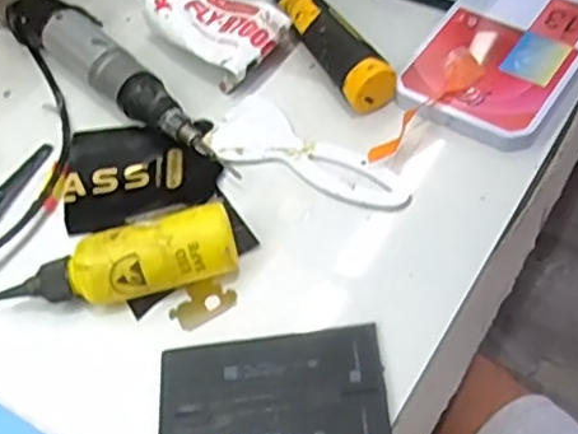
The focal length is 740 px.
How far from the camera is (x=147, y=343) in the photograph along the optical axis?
36.8cm

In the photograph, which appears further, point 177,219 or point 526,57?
point 526,57

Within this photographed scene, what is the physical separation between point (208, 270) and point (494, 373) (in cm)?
30.9

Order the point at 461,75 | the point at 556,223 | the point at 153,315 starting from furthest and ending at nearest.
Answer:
1. the point at 556,223
2. the point at 461,75
3. the point at 153,315

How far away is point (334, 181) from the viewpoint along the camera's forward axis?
41.1cm

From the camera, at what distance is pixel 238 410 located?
33.9 cm

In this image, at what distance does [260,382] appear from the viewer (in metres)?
0.34

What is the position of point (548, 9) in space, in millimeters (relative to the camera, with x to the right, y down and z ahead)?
(162, -130, 453)

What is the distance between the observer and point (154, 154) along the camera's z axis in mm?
444

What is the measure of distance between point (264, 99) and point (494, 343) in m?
0.85

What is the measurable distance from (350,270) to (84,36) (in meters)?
0.23

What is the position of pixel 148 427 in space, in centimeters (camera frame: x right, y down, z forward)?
(-6.4, 9.6, 34.2)

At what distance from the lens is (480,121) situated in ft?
1.35

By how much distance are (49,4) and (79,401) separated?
10.99 inches

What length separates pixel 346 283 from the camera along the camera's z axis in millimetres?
375

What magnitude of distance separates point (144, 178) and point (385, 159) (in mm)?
141

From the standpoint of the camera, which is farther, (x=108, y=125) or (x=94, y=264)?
(x=108, y=125)

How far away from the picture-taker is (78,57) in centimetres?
46.1

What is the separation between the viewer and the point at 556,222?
1.27 metres

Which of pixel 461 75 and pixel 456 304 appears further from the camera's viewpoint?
pixel 461 75

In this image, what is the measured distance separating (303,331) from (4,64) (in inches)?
11.59

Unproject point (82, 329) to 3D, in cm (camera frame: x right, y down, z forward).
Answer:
(-10.5, 5.7, 37.7)

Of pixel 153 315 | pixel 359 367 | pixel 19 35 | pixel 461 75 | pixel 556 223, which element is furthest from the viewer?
pixel 556 223
